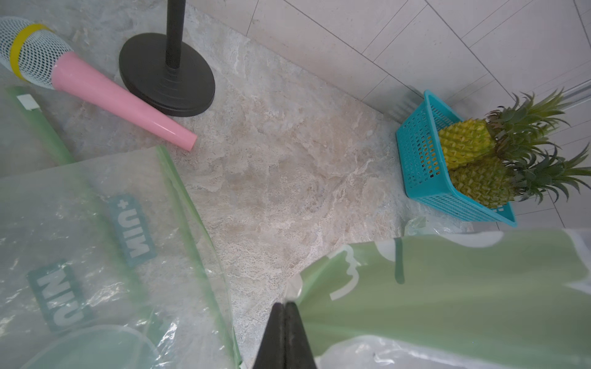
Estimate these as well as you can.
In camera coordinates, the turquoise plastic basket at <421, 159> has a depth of 46.3 centimetres.
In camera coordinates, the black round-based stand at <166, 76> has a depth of 26.3 centimetres.
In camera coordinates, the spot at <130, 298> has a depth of 19.4 centimetres.
